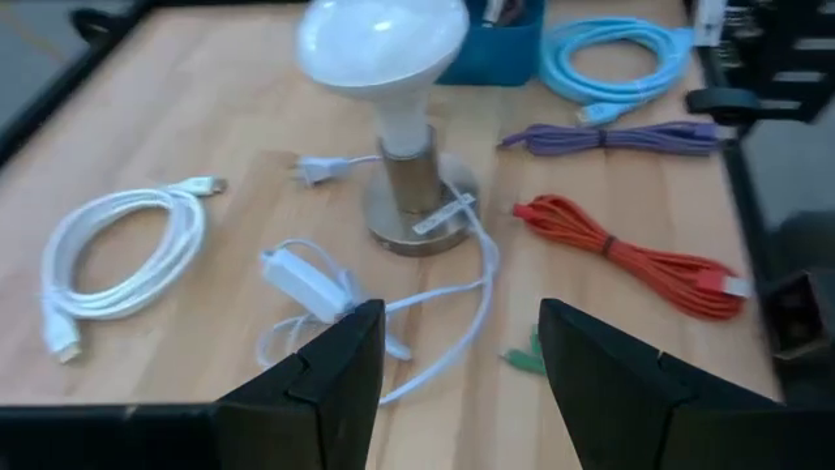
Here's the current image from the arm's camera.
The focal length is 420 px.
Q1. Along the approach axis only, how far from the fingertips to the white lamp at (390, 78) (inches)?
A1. approximately 4.9 in

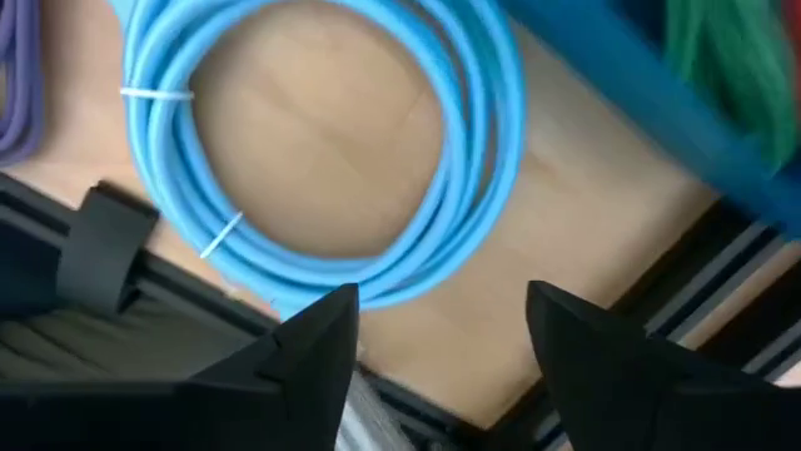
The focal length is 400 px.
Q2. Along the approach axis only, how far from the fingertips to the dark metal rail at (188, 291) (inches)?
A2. approximately 2.5 in

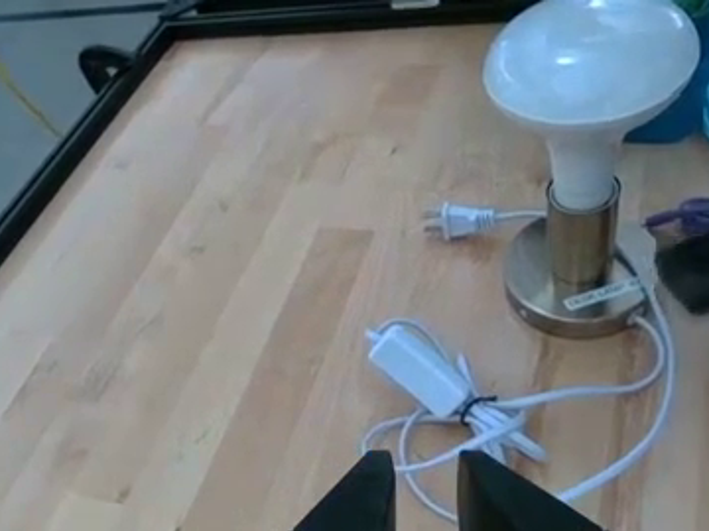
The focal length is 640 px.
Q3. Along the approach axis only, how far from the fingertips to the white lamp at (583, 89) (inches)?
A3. approximately 8.1 in

